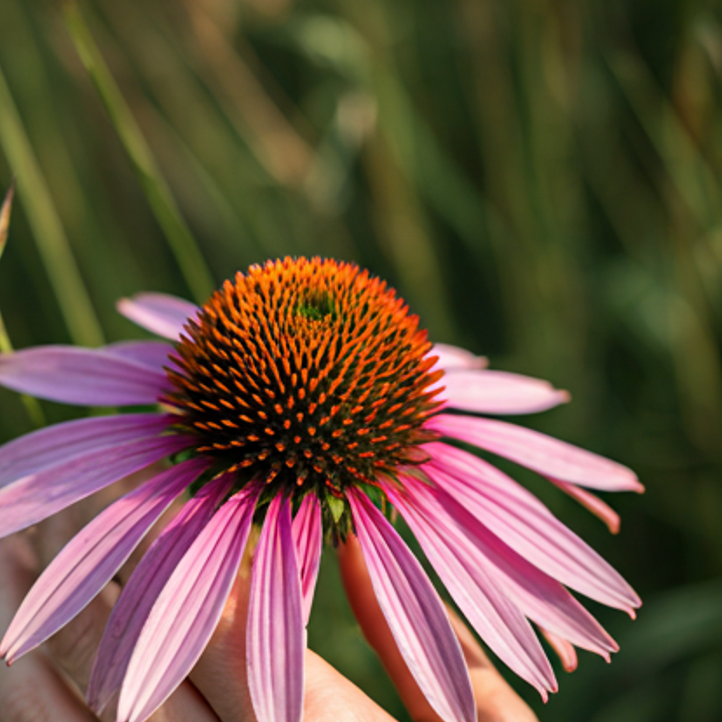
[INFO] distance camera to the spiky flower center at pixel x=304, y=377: 0.18 m.
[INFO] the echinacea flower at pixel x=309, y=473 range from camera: 0.18 m.
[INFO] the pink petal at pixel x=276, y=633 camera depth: 0.16 m.
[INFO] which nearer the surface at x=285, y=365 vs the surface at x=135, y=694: The surface at x=135, y=694.
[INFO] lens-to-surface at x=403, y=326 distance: 0.20 m.
